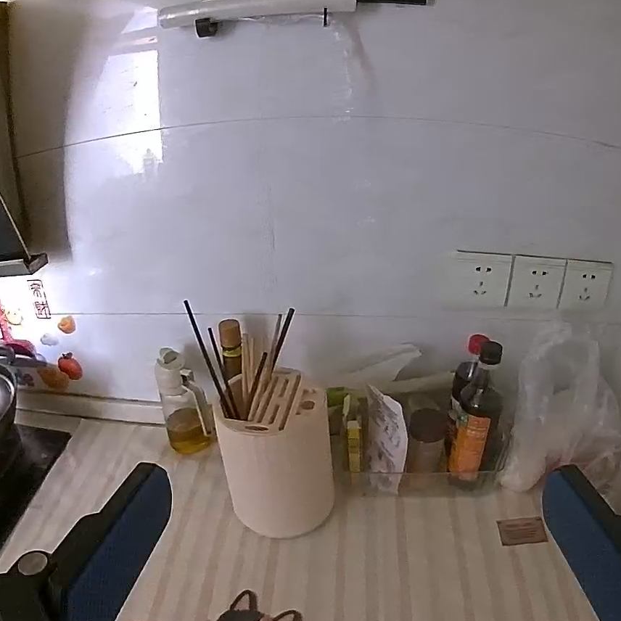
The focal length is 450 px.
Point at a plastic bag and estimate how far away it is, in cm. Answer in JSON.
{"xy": [566, 413], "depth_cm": 59.0}
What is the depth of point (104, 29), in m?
0.450
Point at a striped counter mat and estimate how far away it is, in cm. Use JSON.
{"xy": [418, 580], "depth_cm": 53.2}
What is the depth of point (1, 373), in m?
0.658
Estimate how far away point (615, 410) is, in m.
0.634
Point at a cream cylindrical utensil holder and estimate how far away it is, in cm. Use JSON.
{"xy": [278, 471], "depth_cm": 52.6}
